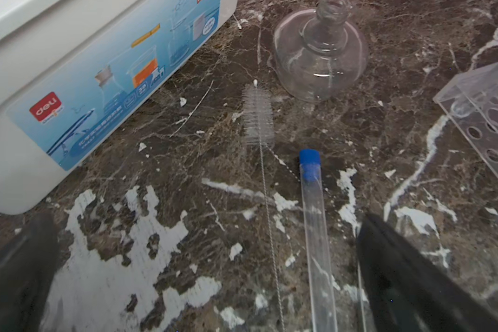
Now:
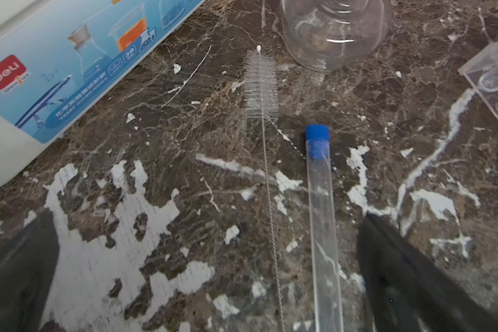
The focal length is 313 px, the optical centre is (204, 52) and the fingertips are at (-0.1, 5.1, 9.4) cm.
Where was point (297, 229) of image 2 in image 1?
[294, 245]
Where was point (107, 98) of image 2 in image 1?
[121, 129]
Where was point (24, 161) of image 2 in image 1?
[48, 188]
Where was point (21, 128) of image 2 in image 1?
[50, 156]
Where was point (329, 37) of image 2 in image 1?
[316, 72]
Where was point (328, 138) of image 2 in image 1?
[319, 161]
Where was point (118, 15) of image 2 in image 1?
[135, 56]
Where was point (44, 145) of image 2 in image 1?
[66, 172]
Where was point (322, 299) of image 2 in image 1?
[318, 309]
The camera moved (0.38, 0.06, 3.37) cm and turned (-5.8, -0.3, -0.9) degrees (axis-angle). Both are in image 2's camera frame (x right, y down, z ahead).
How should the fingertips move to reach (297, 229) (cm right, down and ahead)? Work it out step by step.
Match in image 1: (294, 245)
Lens distortion: small
Without the rotation = (294, 245) rotated by (5.8, 0.3, 0.9) degrees = (288, 205)
Parallax in y = 205 − 229 = -24 px
Pixels from centre = 205 − 52 = 153 px
Depth = (focal length × move down − pixels from centre × move ahead) / parallax = (313 × 0.06 − 153 × 3.37) / (-24) = (18.78 − 515.61) / (-24) = -496.83 / (-24) = 20.7 cm
Right of the camera ≈ 6.2 cm
Down from the camera ≈ 10.9 cm
From the fingertips = (right, down, depth) − fingertips = (6.2, 10.9, 20.7) − (-0.1, 5.1, 9.4) = (6.3, 5.8, 11.3) cm
If I closed now, would that point be between the fingertips? no
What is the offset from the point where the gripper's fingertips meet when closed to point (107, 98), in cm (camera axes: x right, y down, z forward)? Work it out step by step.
Match in image 1: (121, 129)
Lens distortion: small
Without the rotation = (121, 129) rotated by (5.8, 0.3, 0.9) degrees = (123, 95)
Parallax in x = 123 − 107 = 16 px
Pixels from centre = 123 − 204 = -81 px
Depth = (focal length × move right − pixels from centre × move ahead) / parallax = (313 × 0.38 − (-81) × 3.37) / 16 = (118.94 − (-272.97)) / 16 = 391.91 / 16 = 24.5 cm
Right of the camera ≈ -7.6 cm
Down from the camera ≈ 3.4 cm
From the fingertips = (right, down, depth) − fingertips = (-7.6, 3.4, 24.5) − (-0.1, 5.1, 9.4) = (-7.5, -1.7, 15.1) cm
If I closed now, would that point be between the fingertips? no
